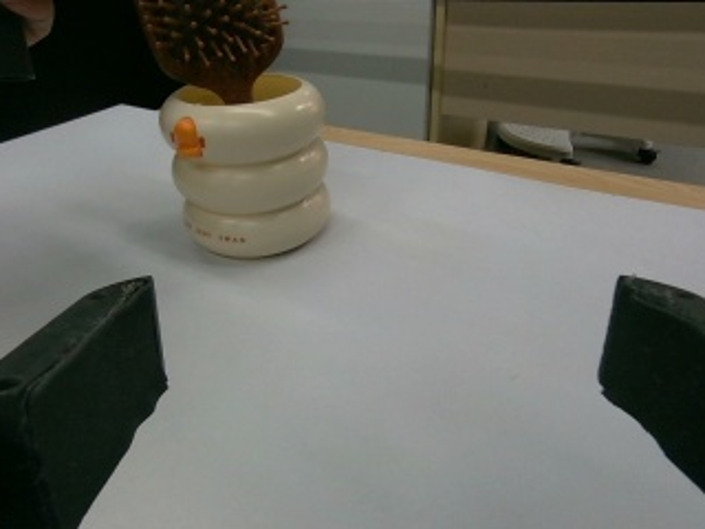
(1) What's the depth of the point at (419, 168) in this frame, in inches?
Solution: It's roughly 16.9 in from the lens.
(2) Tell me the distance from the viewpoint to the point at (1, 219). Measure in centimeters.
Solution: Its depth is about 37.5 cm.
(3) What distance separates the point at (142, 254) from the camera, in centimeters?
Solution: The camera is 32.5 cm from the point at (142, 254).
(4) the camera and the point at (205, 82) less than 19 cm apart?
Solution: no
